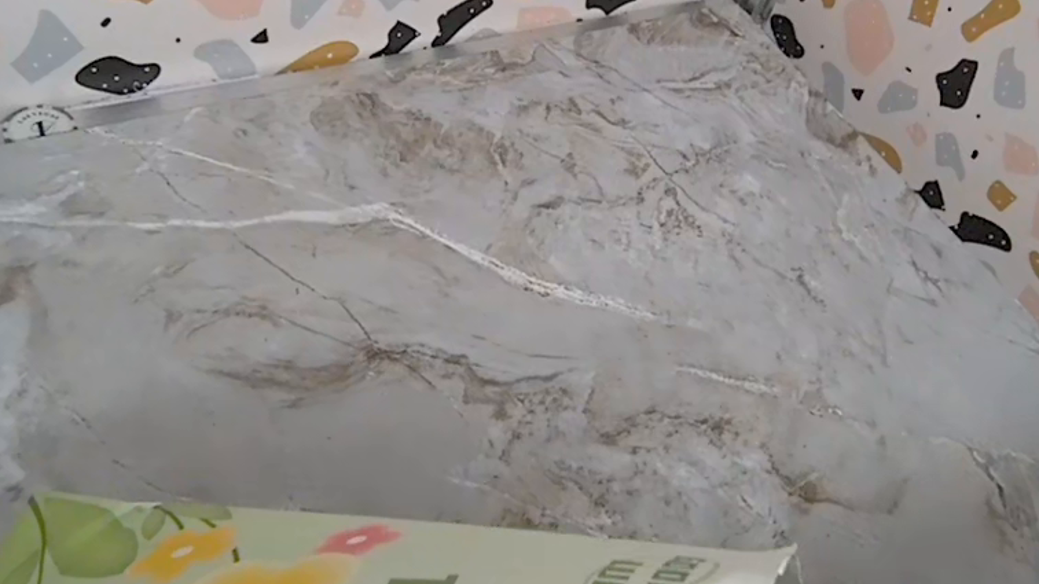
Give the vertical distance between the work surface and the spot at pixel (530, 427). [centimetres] 0.0 centimeters
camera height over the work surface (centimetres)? 42.2 centimeters
